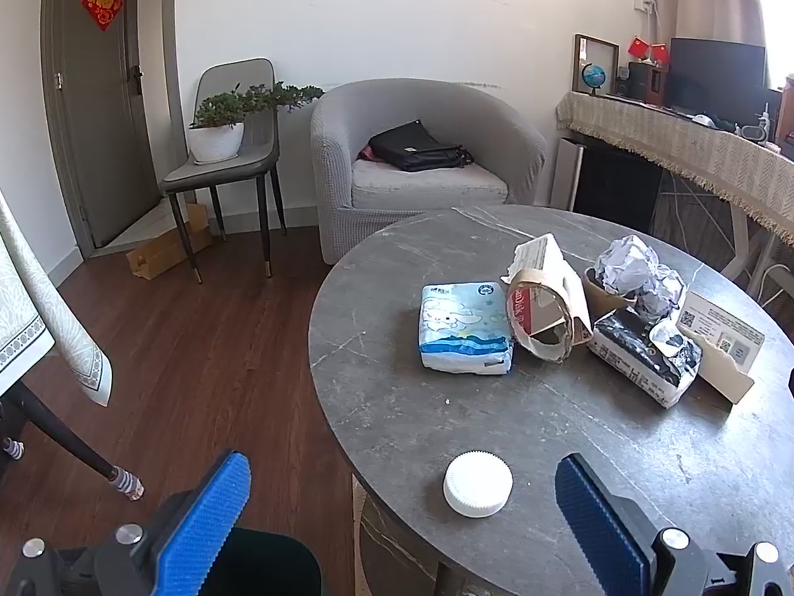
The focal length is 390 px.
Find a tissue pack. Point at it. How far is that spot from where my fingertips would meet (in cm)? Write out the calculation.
Where the fingertips would meet: at (398, 446), depth ≈ 13.1 cm
Tissue pack: at (467, 336), depth ≈ 22.6 cm
Ahead = object depth - fingertip depth = 22.6 - 13.1 = 9.5 cm
Right of the fingertips ≈ 4.0 cm
Down from the fingertips ≈ -4.0 cm
Distance = √(ahead² + right² + down²) = √(9.5² + 4.0² + (-4.0)²) = 11.1 cm
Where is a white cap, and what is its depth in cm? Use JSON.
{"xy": [477, 480], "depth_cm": 16.4}
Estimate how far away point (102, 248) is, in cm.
172.5
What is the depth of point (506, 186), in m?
1.103
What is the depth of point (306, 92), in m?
1.203
